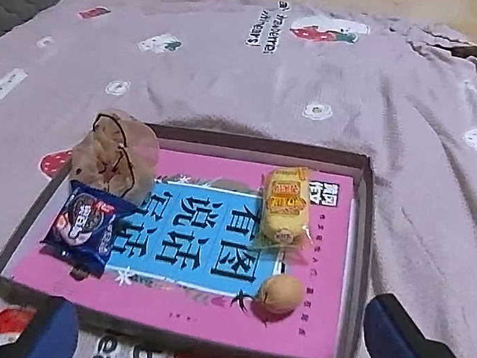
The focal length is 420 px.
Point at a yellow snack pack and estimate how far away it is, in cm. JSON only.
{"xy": [284, 214], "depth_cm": 36.0}
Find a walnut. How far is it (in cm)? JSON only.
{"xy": [278, 292], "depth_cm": 30.3}
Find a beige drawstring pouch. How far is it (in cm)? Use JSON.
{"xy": [114, 155], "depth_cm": 41.4}
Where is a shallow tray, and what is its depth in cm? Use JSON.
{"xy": [359, 250], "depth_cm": 35.1}
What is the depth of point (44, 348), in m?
0.093
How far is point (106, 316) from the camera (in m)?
0.295
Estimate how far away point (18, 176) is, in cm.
44.8
